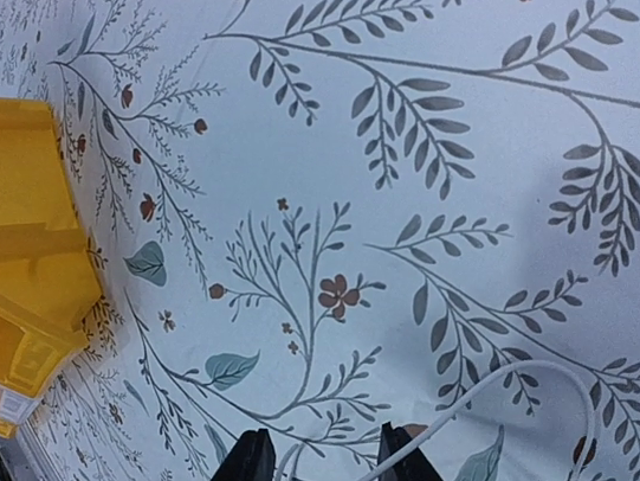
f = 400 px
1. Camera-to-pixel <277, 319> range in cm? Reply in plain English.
In this image, the depth of pixel <277, 319> is roughly 13.1 cm.
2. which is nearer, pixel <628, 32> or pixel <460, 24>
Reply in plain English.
Comparing pixel <628, 32> and pixel <460, 24>, the smaller distance from the camera belongs to pixel <628, 32>.
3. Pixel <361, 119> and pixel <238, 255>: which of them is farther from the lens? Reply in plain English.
Of pixel <361, 119> and pixel <238, 255>, the more remote from the camera is pixel <238, 255>.
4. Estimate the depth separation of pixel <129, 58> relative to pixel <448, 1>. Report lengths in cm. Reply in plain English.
Compared with pixel <448, 1>, pixel <129, 58> is farther from the lens by 7.4 cm.
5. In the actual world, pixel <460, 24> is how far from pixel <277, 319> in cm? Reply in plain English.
Measured in 3D, the distance from pixel <460, 24> to pixel <277, 319> is 10.4 cm.
